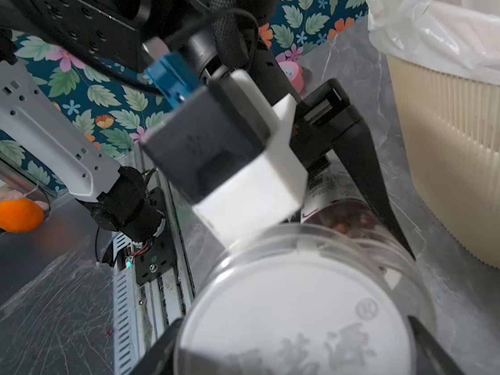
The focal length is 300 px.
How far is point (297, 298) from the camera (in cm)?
7.3
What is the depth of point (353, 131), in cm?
16.0
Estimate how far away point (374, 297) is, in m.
0.073
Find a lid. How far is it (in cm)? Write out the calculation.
Position in the image: (296, 351)
Opposite edges: (179, 341), (413, 341)
Size in pixels = 413 − 179 = 234 px
Real size ≈ 5.8 cm
Depth = focal length × real size / size in pixels = 300 × 5.8 / 234 = 7.4 cm
